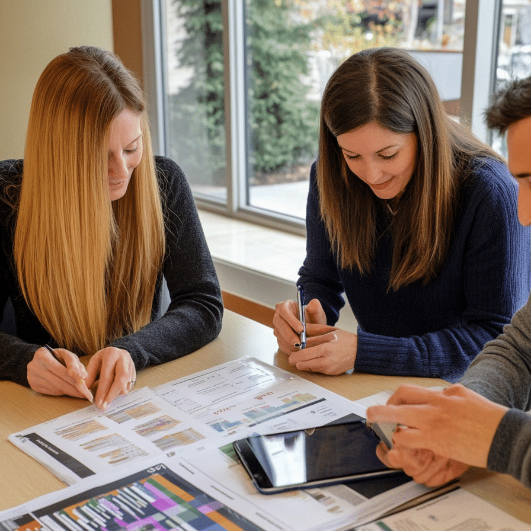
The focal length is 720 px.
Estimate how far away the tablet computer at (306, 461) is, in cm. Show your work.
Edges: (241, 462), (378, 442)
True size ≈ 18.4 cm
Size in pixels = sqrt((378 - 241)^2 + (462 - 442)^2) = 138 px
Depth = focal length * true size / size in pixels = 720 * 18.4 / 138 = 96.0 cm
